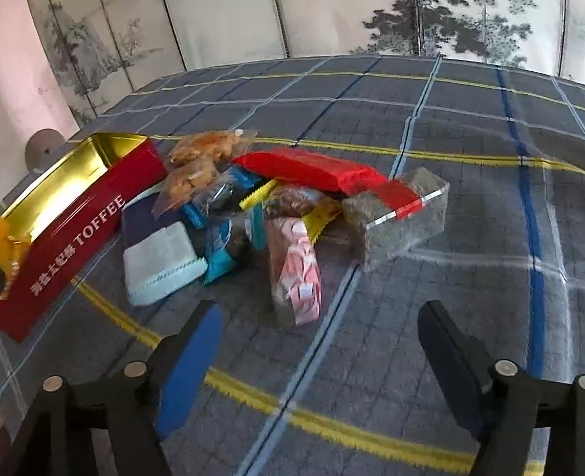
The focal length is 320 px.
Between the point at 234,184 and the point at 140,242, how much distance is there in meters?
0.084

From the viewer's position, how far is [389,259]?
17.7 centimetres

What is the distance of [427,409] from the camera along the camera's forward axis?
0.372 feet

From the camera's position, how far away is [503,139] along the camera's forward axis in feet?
0.769

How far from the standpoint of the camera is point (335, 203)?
0.661ft

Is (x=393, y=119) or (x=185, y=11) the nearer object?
(x=393, y=119)

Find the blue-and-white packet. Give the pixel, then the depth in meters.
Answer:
(163,252), 0.199 meters

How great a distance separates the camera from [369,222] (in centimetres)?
15.5

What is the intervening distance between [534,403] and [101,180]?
0.990ft

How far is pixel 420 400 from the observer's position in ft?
0.385

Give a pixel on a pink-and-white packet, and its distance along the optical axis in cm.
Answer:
[296,278], 14.4 cm

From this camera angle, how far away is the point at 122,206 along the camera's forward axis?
260 millimetres

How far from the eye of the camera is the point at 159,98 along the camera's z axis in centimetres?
57.5

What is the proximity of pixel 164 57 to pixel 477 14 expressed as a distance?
1.289 meters

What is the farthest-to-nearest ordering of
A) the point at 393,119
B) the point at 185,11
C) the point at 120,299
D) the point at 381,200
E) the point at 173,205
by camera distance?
1. the point at 185,11
2. the point at 393,119
3. the point at 173,205
4. the point at 120,299
5. the point at 381,200

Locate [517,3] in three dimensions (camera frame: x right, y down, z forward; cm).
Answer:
(63.8, -67.5, 54.2)

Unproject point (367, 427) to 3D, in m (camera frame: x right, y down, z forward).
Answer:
(0.030, 0.082, 0.116)

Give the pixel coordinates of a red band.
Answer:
(402, 211)

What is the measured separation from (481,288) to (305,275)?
0.095 m

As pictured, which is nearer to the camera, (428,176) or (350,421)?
(350,421)
